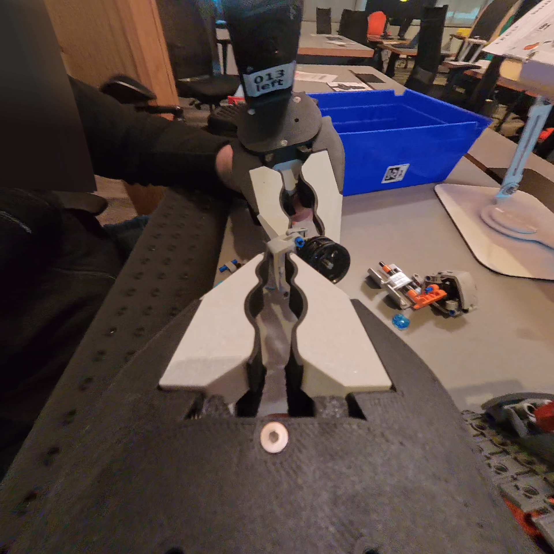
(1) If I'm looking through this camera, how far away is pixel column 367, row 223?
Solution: 352 mm
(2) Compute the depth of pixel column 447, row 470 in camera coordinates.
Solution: 48 mm
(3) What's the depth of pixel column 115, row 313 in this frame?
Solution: 216 mm
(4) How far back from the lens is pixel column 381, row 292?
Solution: 266 mm
